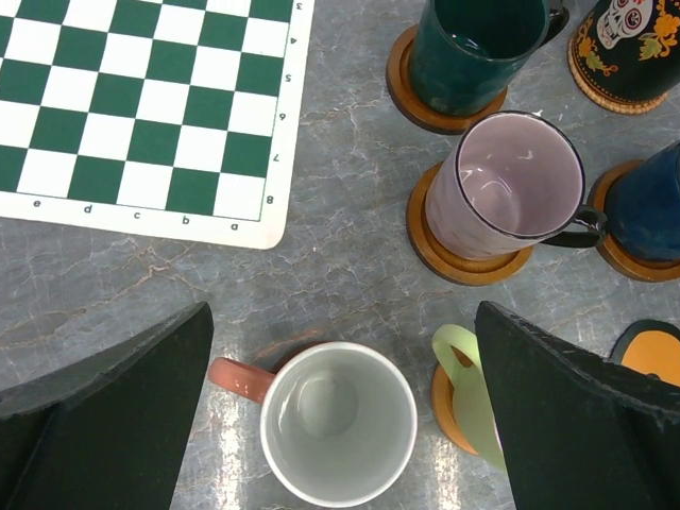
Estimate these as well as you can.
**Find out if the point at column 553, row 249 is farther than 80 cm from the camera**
No.

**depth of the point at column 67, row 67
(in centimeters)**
37.8 cm.

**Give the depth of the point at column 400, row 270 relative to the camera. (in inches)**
14.5 in.

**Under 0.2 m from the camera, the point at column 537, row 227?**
No.

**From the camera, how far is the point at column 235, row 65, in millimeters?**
394 mm.

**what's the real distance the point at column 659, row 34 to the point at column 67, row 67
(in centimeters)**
46.7 cm.

